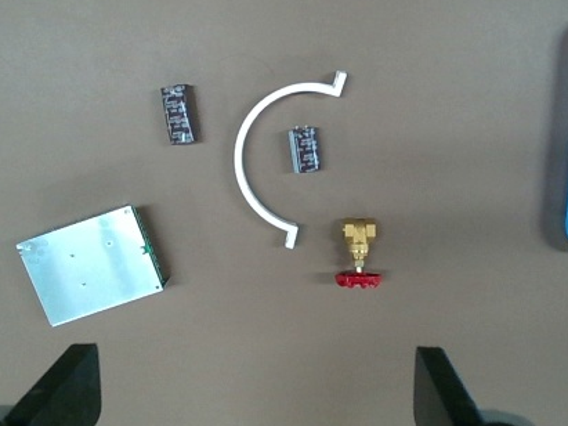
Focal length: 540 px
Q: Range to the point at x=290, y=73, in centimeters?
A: 57.5 cm, roughly.
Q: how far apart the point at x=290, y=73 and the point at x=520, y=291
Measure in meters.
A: Roughly 0.368 m in a straight line.
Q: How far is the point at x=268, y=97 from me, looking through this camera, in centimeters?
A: I'd say 55.5 cm.
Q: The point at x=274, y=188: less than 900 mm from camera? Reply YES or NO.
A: YES
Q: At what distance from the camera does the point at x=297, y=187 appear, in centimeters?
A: The point at x=297, y=187 sits about 60.1 cm away.
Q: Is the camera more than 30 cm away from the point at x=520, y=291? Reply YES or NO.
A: YES
